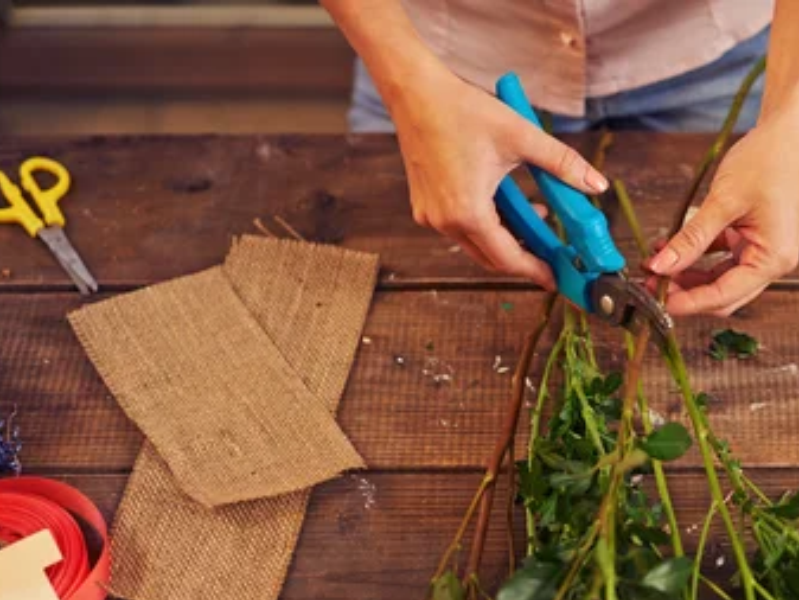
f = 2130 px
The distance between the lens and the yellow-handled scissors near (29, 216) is 5 ft.
